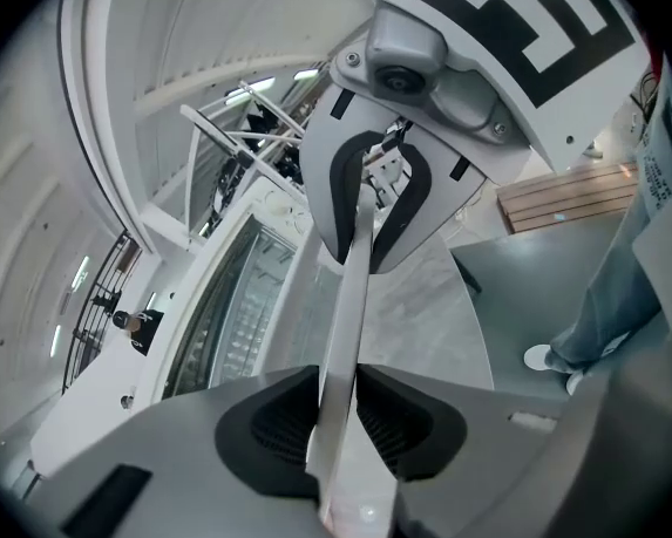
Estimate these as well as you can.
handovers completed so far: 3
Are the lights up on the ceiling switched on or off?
The ceiling lights are switched on.
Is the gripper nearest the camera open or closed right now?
It is mostly closed, with only a narrow gap between its fingers.
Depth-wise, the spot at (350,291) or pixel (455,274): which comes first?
The spot at (350,291).
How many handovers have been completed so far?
3 handovers
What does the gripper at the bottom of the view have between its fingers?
A long, thin, pale strip
